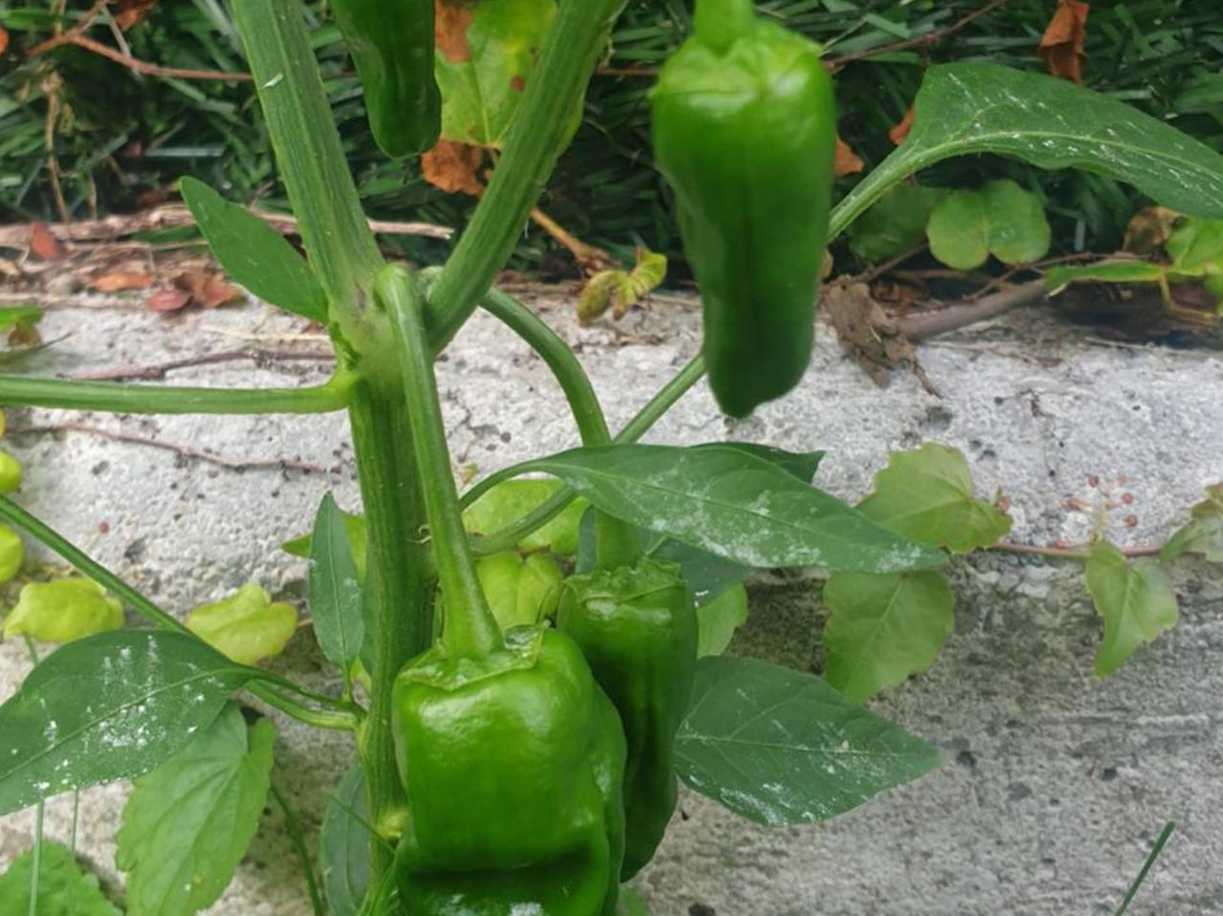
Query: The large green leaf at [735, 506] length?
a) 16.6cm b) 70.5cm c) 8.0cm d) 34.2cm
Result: c
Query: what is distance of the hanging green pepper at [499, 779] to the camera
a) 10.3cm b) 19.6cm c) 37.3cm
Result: c
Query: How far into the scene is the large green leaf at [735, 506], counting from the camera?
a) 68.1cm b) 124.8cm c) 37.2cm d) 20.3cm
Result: c
